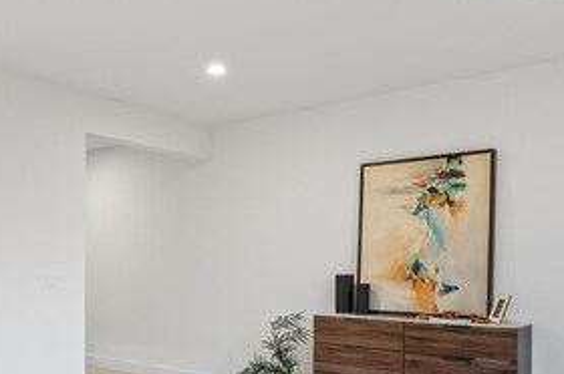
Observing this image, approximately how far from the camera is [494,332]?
4234mm

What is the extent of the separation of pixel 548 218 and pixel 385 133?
1456 mm

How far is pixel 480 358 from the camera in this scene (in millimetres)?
4255

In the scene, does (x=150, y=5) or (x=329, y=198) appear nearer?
(x=150, y=5)

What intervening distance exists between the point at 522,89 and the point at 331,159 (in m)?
1.60

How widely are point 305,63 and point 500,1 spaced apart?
1.39 m

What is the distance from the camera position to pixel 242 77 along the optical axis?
4885 millimetres

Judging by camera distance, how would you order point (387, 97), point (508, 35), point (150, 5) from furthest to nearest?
1. point (387, 97)
2. point (508, 35)
3. point (150, 5)

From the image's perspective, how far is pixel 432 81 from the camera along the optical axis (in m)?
5.16

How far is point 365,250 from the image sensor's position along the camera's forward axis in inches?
209

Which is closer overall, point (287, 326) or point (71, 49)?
point (71, 49)

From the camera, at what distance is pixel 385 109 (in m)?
5.47

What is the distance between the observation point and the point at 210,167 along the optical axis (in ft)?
21.2

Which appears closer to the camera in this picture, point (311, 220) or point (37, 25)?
point (37, 25)

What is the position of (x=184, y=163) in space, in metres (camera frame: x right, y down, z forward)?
(-1.06, -0.23, 6.68)

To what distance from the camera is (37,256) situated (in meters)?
4.51

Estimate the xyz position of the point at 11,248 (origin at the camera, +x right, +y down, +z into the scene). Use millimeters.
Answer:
(-1987, 447, 4339)

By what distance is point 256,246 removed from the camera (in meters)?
6.03

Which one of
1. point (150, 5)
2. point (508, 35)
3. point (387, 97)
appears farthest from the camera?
point (387, 97)

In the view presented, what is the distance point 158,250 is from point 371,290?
8.63ft

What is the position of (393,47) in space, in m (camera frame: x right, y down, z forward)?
(0.71, -0.89, 4.35)

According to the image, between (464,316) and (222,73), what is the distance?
254cm

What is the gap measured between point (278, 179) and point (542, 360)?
2.72 meters
